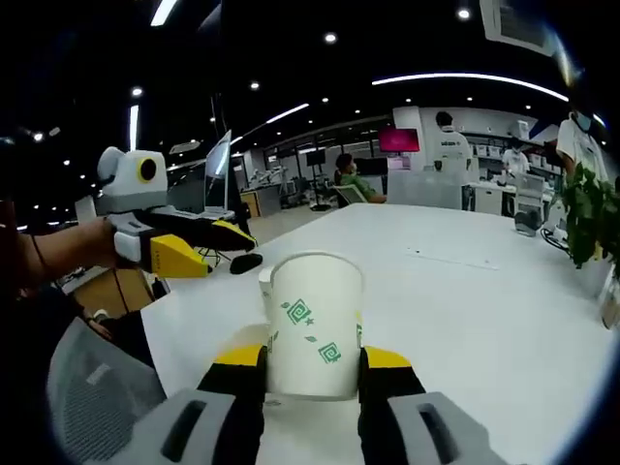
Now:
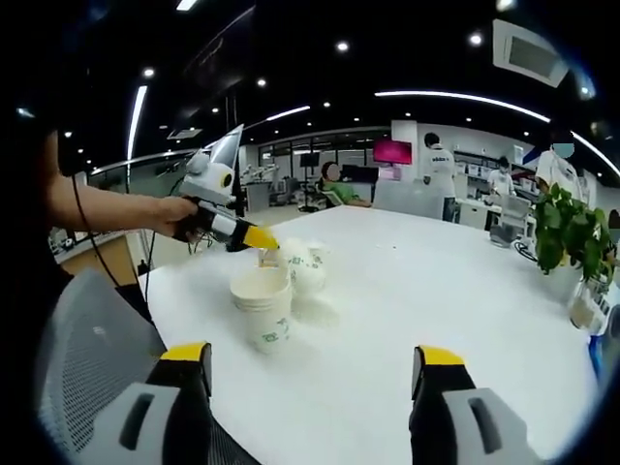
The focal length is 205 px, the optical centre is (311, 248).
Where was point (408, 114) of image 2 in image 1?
[408, 100]
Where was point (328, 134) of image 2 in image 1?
[332, 129]
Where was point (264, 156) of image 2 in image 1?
[270, 159]
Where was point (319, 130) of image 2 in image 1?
[322, 126]
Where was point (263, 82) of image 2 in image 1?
[257, 85]
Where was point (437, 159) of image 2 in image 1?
[446, 143]
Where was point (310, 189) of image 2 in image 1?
[320, 187]
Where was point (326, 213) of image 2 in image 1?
[337, 214]
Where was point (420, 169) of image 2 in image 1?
[429, 155]
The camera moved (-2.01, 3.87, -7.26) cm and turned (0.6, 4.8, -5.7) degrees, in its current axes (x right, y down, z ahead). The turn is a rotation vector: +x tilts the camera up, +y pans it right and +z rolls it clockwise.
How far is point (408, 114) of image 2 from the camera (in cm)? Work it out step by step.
Match in image 1: (408, 100)
Lens distortion: too large to triangulate
Depth ~ 376.4 cm
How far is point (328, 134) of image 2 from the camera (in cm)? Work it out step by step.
Match in image 1: (332, 129)
Lens distortion: too large to triangulate
Depth ~ 495.7 cm
